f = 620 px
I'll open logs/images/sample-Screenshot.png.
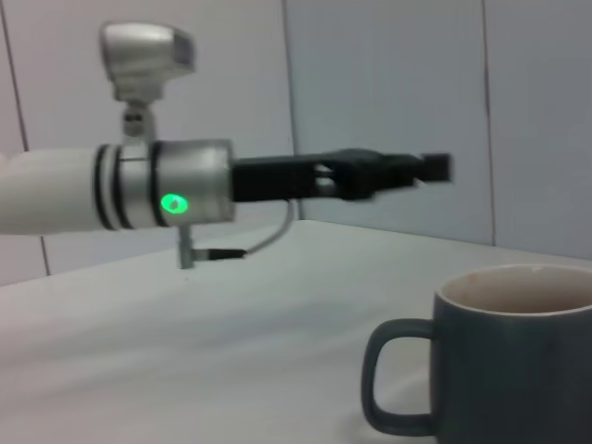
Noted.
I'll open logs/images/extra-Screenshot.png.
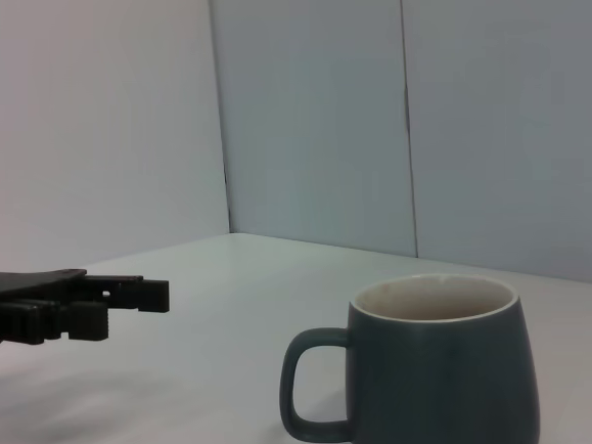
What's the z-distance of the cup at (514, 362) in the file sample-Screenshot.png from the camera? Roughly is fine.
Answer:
approx. 26 cm
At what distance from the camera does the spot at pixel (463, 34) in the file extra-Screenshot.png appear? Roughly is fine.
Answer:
approx. 62 cm
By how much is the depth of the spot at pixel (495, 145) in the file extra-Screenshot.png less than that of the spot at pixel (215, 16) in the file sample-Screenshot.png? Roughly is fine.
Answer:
24 cm
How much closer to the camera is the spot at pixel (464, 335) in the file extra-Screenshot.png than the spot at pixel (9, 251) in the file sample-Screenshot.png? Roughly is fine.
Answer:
49 cm
